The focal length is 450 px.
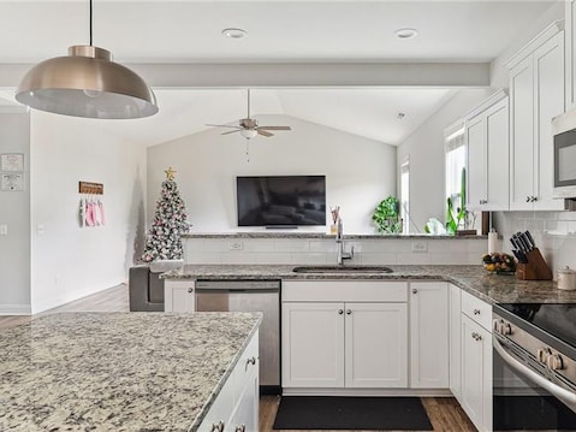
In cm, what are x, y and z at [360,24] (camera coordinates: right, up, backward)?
(47, 124, -288)

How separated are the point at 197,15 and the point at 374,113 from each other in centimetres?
444

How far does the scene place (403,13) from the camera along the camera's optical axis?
272cm

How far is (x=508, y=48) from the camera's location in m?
3.14

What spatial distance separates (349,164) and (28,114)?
5.48 m

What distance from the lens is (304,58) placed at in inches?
141

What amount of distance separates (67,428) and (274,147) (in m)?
8.40

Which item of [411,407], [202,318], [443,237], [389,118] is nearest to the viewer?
[202,318]

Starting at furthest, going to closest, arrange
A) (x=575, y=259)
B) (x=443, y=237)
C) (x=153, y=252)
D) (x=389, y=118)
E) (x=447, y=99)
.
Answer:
(x=153, y=252)
(x=389, y=118)
(x=447, y=99)
(x=443, y=237)
(x=575, y=259)

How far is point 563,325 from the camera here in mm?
1556

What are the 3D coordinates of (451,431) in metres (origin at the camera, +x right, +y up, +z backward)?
(0.95, -1.25, -2.54)

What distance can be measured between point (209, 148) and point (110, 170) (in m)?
2.06

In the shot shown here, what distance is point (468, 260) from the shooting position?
11.2ft

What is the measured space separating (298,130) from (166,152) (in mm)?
2747

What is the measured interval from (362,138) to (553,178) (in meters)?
7.23

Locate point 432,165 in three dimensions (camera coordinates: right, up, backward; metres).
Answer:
(1.95, 0.68, -5.90)

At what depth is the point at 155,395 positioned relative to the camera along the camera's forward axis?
3.43 ft

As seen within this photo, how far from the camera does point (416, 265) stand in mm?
3449

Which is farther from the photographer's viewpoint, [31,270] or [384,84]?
[31,270]

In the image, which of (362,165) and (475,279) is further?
(362,165)

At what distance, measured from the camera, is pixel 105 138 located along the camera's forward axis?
7.72 meters

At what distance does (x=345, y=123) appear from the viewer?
26.8 feet

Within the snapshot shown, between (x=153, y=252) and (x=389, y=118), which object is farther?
(x=153, y=252)
